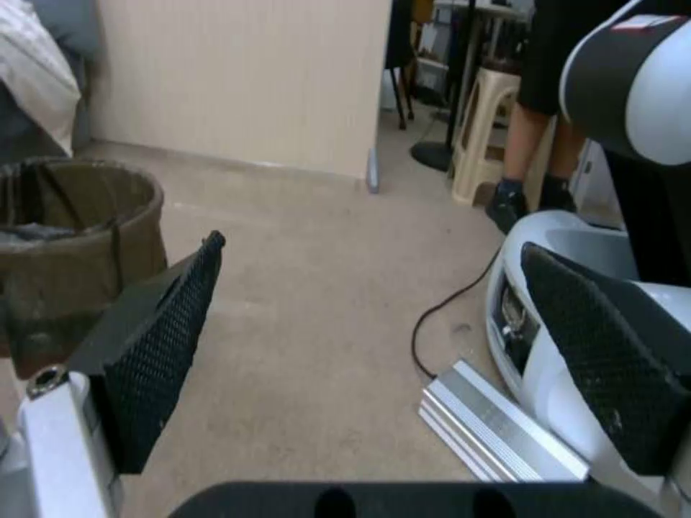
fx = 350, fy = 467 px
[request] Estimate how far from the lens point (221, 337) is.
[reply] about 28.1 inches
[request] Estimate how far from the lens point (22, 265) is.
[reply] about 15.7 inches
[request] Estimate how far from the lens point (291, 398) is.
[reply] about 24.3 inches
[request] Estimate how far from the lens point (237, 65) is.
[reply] about 55.0 inches
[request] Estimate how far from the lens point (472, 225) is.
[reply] about 52.6 inches
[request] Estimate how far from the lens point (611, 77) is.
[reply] about 20.2 inches
